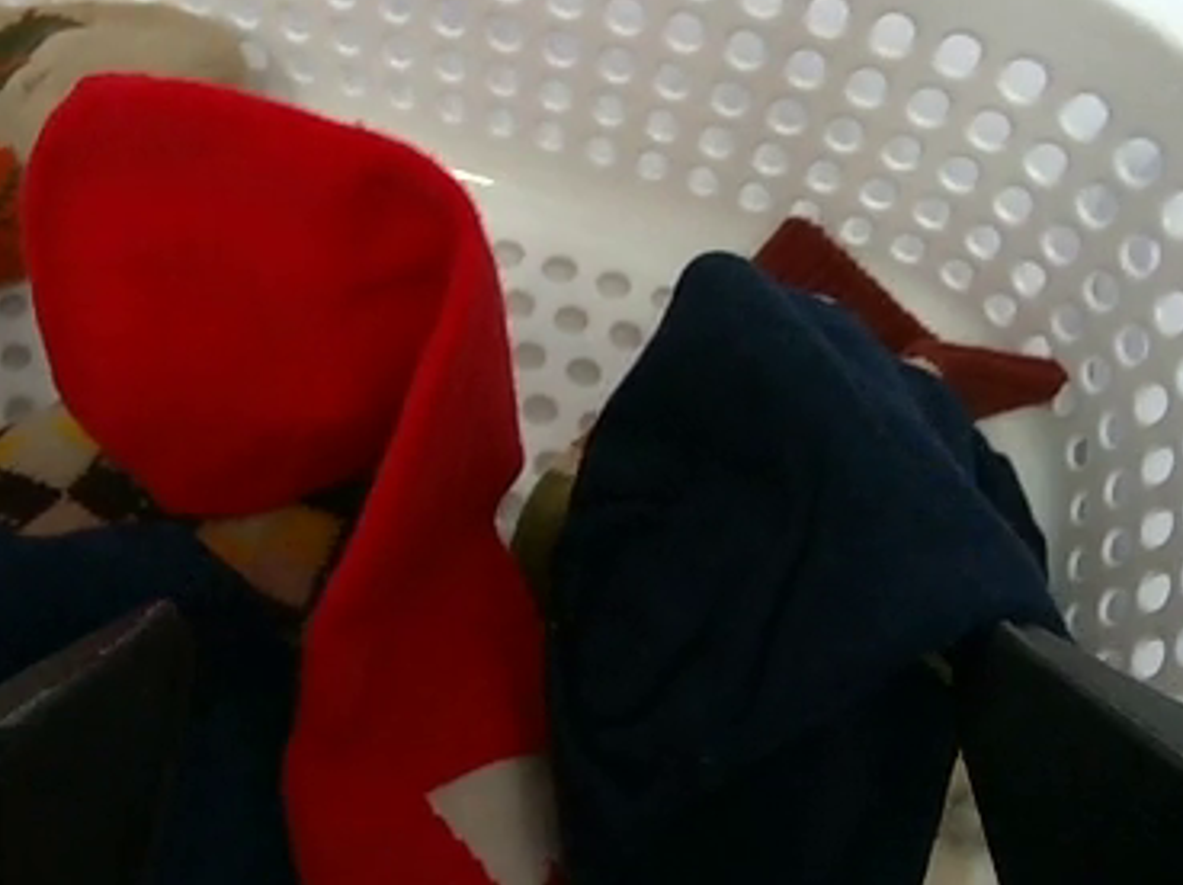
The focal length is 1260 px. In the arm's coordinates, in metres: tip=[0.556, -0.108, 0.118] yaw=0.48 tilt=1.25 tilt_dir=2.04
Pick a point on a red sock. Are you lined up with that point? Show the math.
Red sock: pixel (261, 309)
Spot straight below the gripper: (568, 691)
Gap right in the picture ≈ -0.044 m
Gap up in the picture ≈ 0.052 m
Picture right, in the arm's axes = (cos(yaw), sin(yaw)) = (cos(0.48), sin(0.48)) = (0.887, 0.462)
Picture up, in the arm's axes = (-sin(yaw), cos(yaw)) = (-0.462, 0.887)
Move = gap right × picture right + gap up × picture up = -0.044 × (0.887, 0.462) + 0.052 × (-0.462, 0.887) = (-0.063, 0.026) m
Target = tip + move = (0.556, -0.108) + (-0.063, 0.026) = (0.493, -0.082) m
Length of the move = √((-0.063)² + 0.026²) = 0.068 m
Lined up (within 0.02 m)? 0.068 ≥ 0.02, so no
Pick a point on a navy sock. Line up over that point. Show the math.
Navy sock: pixel (774, 649)
Spot straight below the gripper: (568, 691)
Gap right in the picture ≈ 0.025 m
Gap up in the picture ≈ 0.000 m
Picture right, in the arm's axes = (cos(yaw), sin(yaw)) = (cos(0.48), sin(0.48)) = (0.887, 0.462)
Picture up, in the arm's axes = (-sin(yaw), cos(yaw)) = (-0.462, 0.887)
Move = gap right × picture right + gap up × picture up = 0.025 × (0.887, 0.462) + 0.000 × (-0.462, 0.887) = (0.022, 0.012) m
Target = tip + move = (0.556, -0.108) + (0.022, 0.012) = (0.578, -0.096) m
Length of the move = √(0.022² + 0.012²) = 0.025 m
Lined up before moving (within 0.02 m)? 0.025 ≥ 0.02, so no
